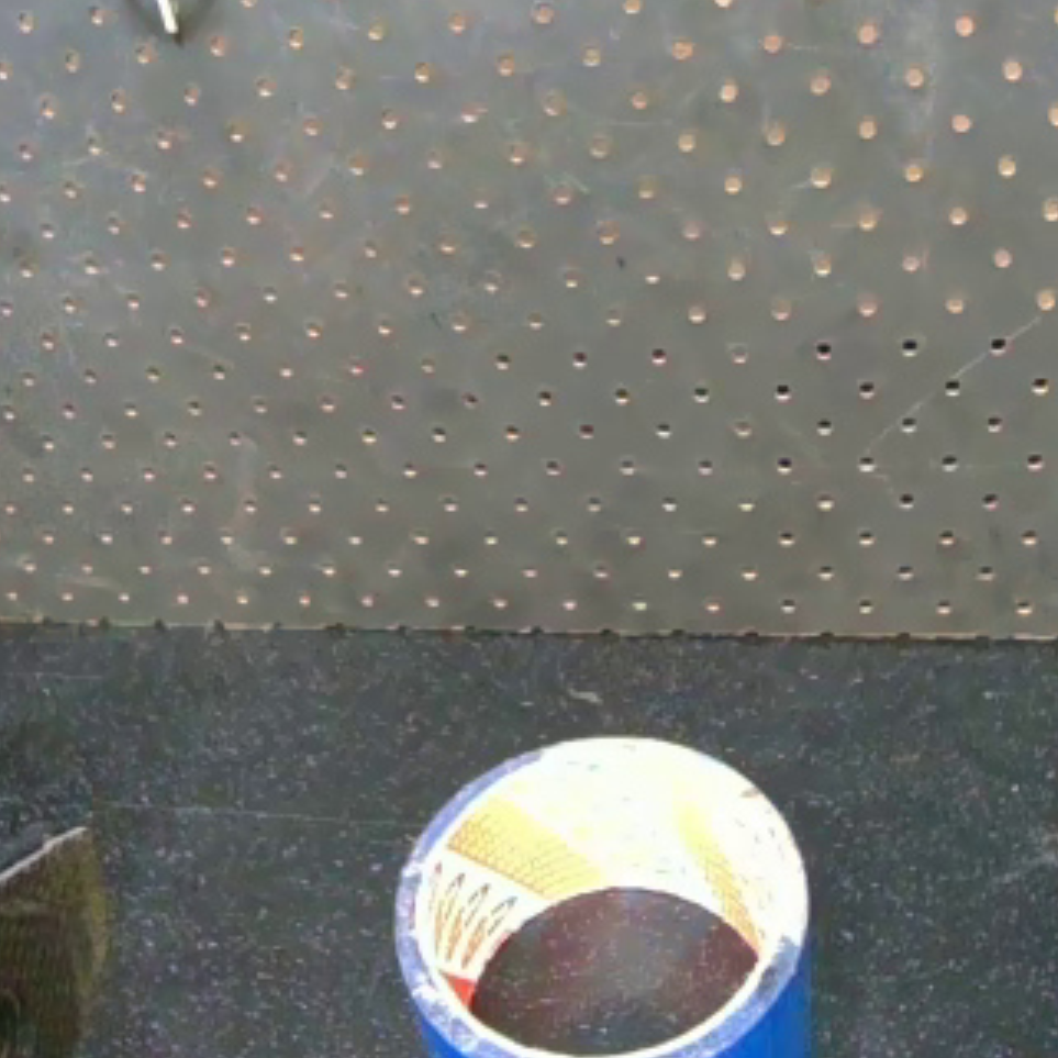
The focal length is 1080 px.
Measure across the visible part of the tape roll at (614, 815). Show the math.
Actual size ≈ 8.5 cm
Edge pixels: (397, 914), (805, 914)
Size in pixels = 805 - 397 = 408 px
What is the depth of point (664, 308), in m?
0.33
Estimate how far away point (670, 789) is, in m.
0.26
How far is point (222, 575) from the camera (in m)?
0.41
